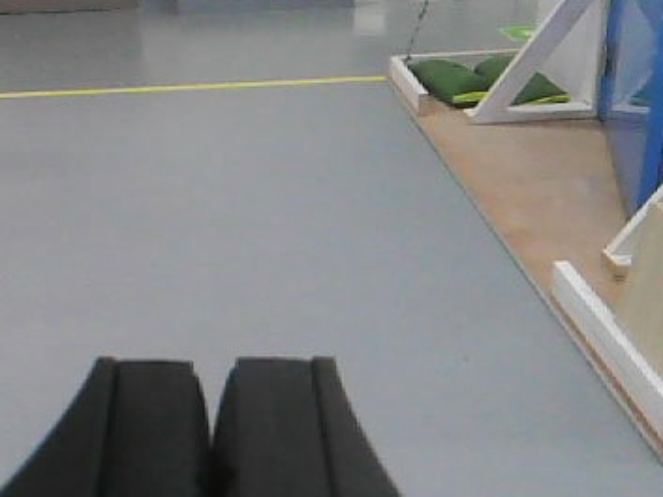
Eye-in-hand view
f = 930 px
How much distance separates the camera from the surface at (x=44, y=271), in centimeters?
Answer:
~214.8 centimeters
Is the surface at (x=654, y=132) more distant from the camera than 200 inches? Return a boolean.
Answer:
false
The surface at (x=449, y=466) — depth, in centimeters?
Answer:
~154.8 centimeters
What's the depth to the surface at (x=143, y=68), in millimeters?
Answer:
~3852 millimeters
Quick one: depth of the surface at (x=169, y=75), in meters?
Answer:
~3.716 meters
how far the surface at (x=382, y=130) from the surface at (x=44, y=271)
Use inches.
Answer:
~52.4 inches
